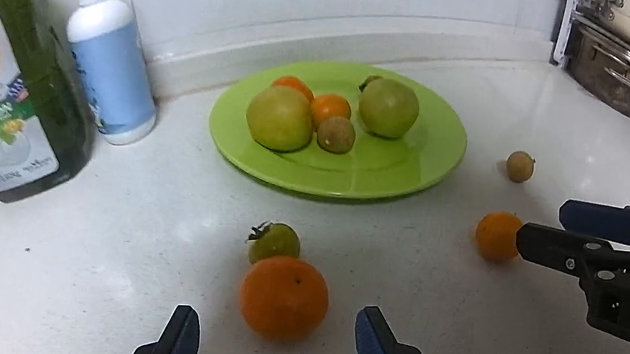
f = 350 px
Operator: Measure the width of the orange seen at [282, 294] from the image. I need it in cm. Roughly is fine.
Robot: 4 cm
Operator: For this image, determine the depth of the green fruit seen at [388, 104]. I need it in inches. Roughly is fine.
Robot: 10 in
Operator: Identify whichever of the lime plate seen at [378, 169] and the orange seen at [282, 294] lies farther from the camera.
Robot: The lime plate
